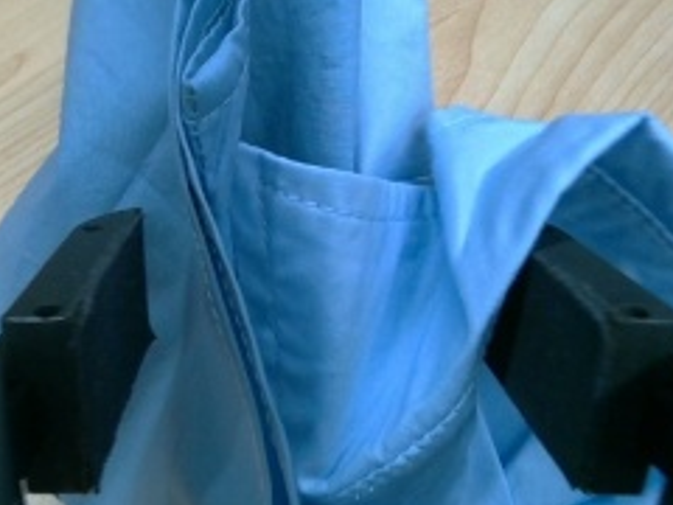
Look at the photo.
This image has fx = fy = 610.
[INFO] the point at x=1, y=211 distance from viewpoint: 17.5 cm.
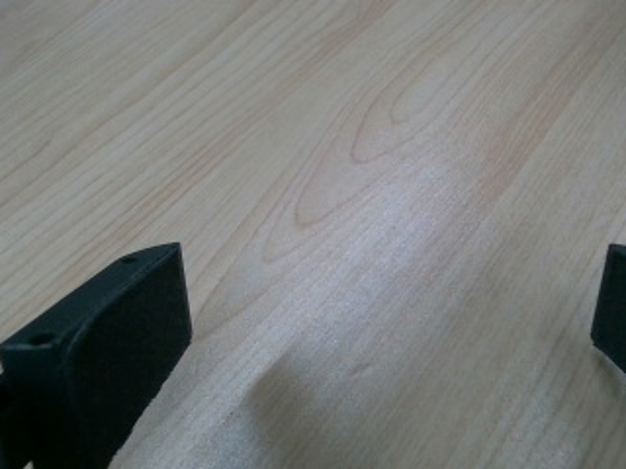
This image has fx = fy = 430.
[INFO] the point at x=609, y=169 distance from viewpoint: 11.6 cm.
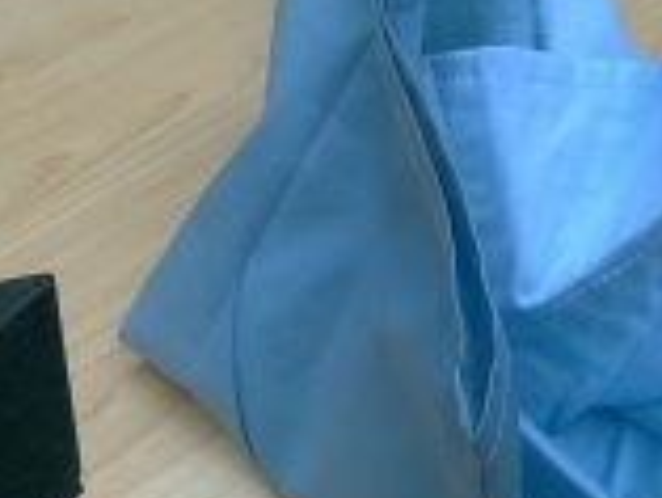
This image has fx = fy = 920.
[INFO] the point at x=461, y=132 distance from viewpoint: 16.3 cm.
